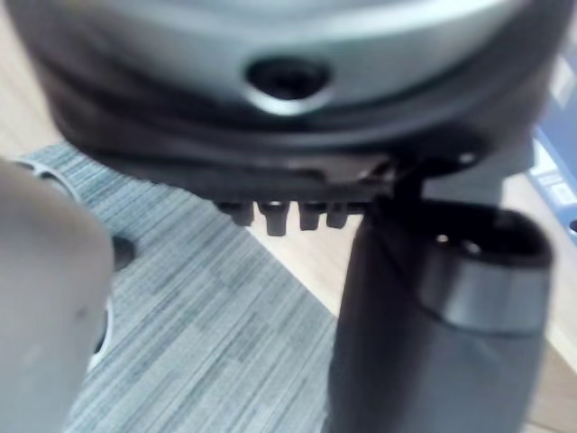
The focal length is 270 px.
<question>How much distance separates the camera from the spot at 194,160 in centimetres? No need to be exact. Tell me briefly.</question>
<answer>The camera is 5 cm from the spot at 194,160.</answer>
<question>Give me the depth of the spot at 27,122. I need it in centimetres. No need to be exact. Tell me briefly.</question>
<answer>Maybe 39 cm.</answer>
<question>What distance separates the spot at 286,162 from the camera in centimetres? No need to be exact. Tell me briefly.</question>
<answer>Its depth is about 5 cm.</answer>
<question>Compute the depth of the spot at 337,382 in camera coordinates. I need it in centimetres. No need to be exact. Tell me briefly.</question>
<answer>Looks like 6 cm.</answer>
